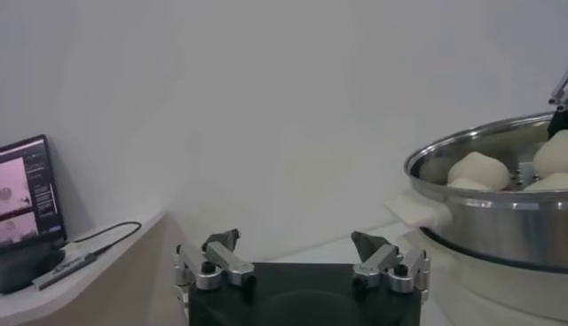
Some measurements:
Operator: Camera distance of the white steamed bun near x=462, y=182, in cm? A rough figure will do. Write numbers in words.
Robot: Forty-one centimetres.
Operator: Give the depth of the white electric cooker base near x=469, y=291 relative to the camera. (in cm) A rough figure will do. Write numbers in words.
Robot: Thirty-three centimetres.
